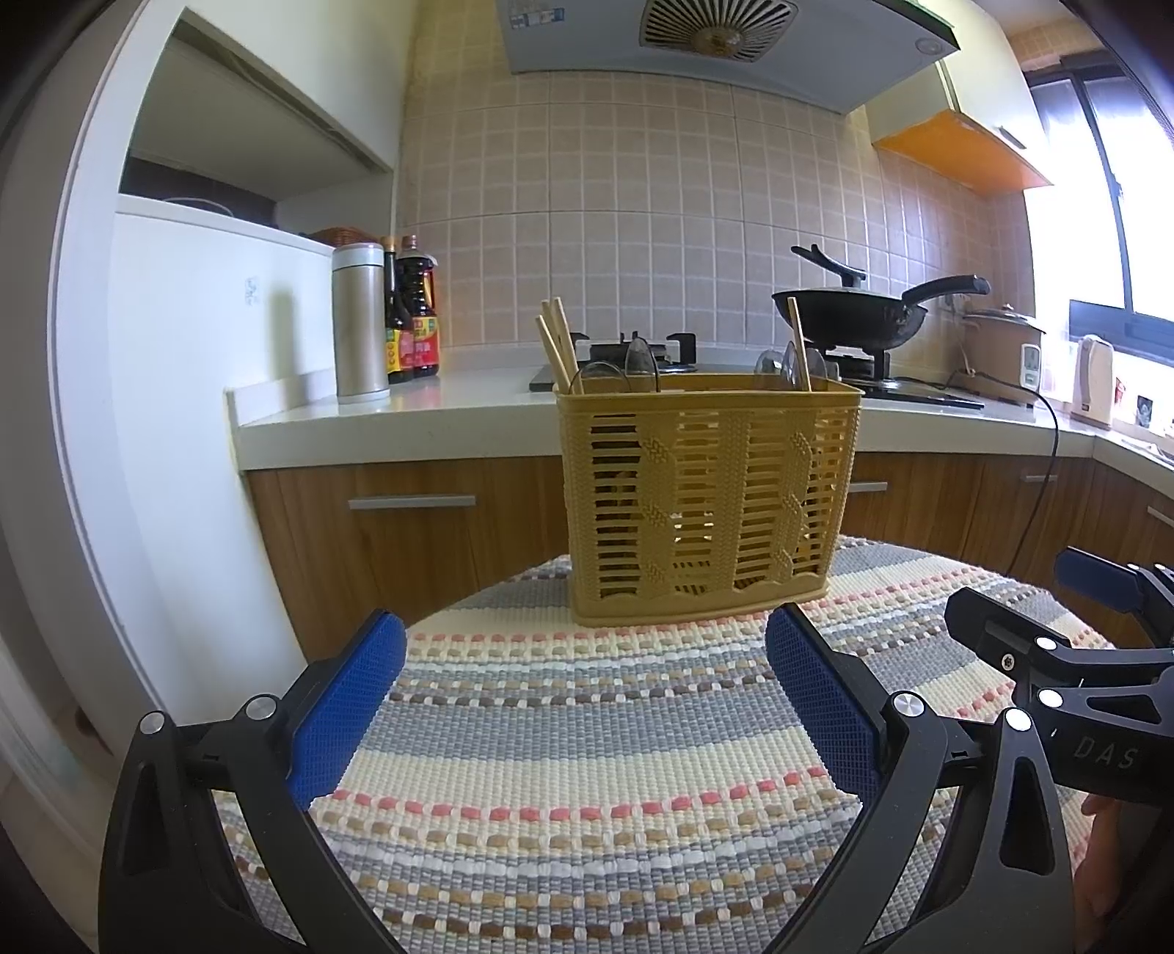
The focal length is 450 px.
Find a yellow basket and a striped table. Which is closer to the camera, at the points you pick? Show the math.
Yellow basket: pixel (704, 498), depth ≈ 24.8 cm
Striped table: pixel (588, 771), depth ≈ 17.6 cm
Depths: 17.6 < 24.8
Closer: striped table
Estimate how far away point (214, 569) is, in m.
0.358
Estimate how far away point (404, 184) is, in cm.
80.6
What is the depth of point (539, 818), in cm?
15.2
